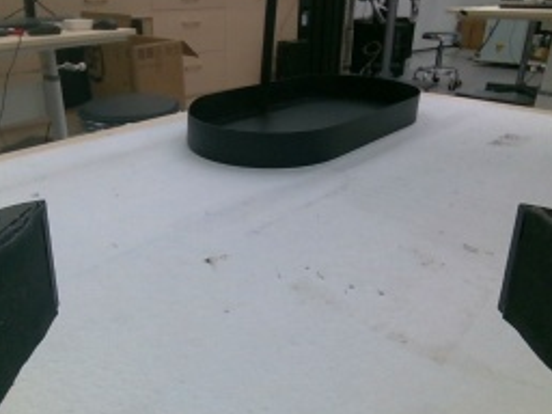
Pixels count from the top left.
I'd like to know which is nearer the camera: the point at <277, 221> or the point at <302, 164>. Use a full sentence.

Between the point at <277, 221> and the point at <302, 164>, the one that comes first in depth is the point at <277, 221>.

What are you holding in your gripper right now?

Nothing, the gripper is empty.

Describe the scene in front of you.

A black, shallow, oval-shaped tray with raised sides sits toward the far side of a white, stained work surface. Your two dark gripper fingers show at the left and right edges of the view. Behind the table is a cluttered room with a cardboard box, desks, drawers and a wheeled stool.

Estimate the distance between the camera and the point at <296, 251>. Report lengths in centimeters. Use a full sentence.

The point at <296, 251> appears at a camera distance of 26.3 cm.

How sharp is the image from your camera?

It is somewhat soft and grainy, though the main shapes are still clear.

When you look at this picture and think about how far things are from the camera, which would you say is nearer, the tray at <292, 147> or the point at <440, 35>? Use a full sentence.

The nearer to the camera, of the tray at <292, 147> and the point at <440, 35>, is the tray at <292, 147>.

